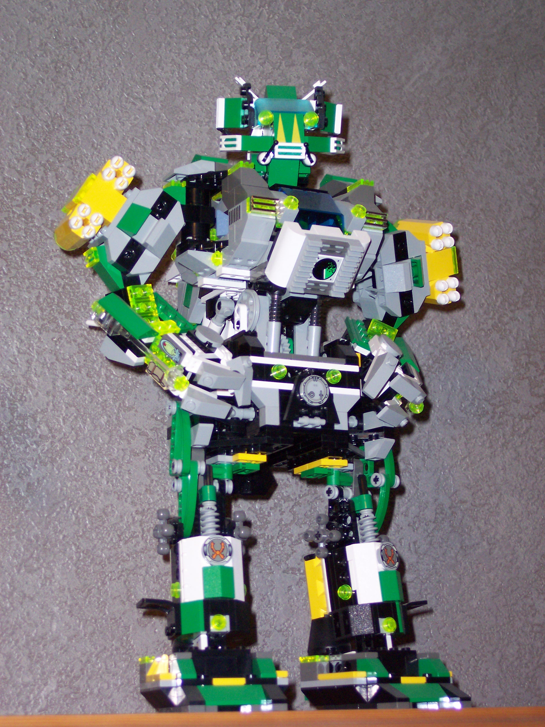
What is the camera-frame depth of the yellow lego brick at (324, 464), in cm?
86.5
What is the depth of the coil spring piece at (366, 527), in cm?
87.3
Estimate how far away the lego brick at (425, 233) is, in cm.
93.3
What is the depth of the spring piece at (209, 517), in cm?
83.4
